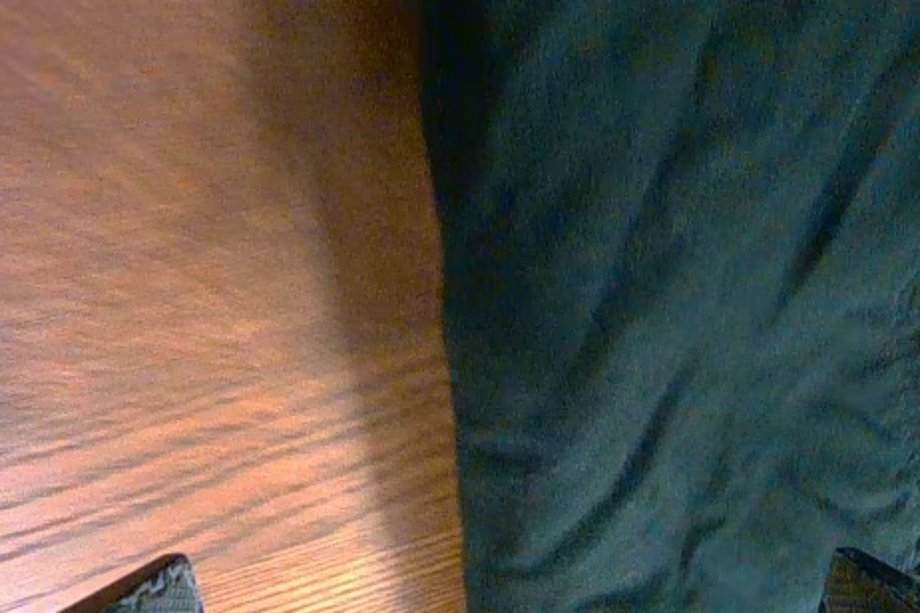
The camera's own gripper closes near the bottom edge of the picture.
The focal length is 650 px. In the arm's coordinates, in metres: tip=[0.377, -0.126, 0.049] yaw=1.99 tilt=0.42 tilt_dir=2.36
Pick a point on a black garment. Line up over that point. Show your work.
Black garment: pixel (795, 202)
Going straight down, the gripper lands at: (407, 425)
Gap right in the picture ≈ 0.109 m
Gap up in the picture ≈ 0.050 m
Picture right, in the arm's axes = (cos(yaw), sin(yaw)) = (cos(1.99), sin(1.99)) = (-0.407, 0.913)
Picture up, in the arm's axes = (-sin(yaw), cos(yaw)) = (-0.913, -0.407)
Move = gap right × picture right + gap up × picture up = 0.109 × (-0.407, 0.913) + 0.050 × (-0.913, -0.407) = (-0.090, 0.079) m
New position = tip + move = (0.377, -0.126) + (-0.090, 0.079) = (0.287, -0.047) m
Length of the move = √((-0.090)² + 0.079²) = 0.120 m
Lined up to begin with (within 0.02 m)? 0.120 ≥ 0.02, so no
